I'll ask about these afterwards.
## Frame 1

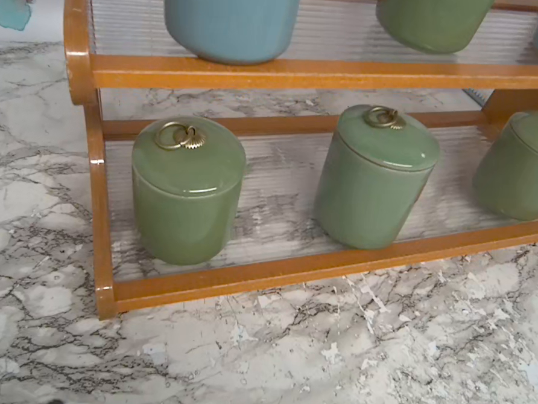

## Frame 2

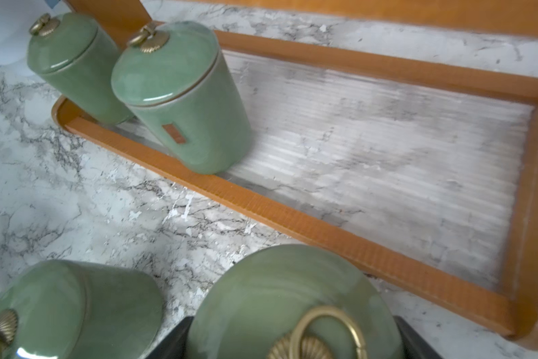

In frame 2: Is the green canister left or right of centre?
left
